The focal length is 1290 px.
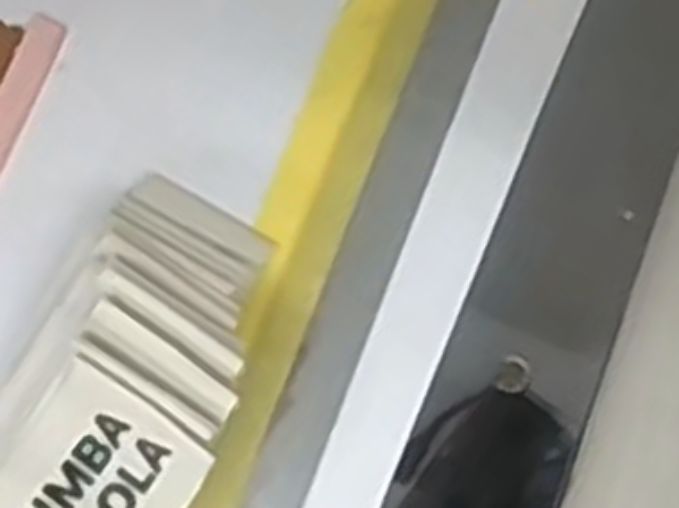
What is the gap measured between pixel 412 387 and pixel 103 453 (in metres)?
0.08

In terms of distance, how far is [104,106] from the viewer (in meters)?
0.36

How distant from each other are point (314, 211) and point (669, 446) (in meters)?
0.12

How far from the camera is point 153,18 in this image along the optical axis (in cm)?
36.5

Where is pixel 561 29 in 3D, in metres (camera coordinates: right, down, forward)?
(0.063, -0.064, 0.359)

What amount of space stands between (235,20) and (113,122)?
44 millimetres

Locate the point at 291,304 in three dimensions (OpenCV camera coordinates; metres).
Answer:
(-0.013, 0.013, 0.345)

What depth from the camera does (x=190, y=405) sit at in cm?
30.5

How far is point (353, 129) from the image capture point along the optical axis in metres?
0.35

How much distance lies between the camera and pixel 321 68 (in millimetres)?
357

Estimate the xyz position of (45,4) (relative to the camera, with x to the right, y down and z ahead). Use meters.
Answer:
(-0.082, -0.070, 0.368)

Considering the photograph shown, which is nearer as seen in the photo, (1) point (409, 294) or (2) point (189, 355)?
(2) point (189, 355)

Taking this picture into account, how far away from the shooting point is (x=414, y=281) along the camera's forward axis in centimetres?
35.6

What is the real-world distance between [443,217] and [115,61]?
0.10m

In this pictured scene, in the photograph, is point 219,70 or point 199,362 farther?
point 219,70

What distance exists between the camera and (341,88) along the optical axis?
0.35 metres

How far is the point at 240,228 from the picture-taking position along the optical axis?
1.148 ft

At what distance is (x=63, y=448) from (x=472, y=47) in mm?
153

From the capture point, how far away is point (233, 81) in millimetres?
360

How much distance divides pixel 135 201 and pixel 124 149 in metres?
0.02

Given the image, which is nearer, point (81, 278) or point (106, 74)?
point (81, 278)
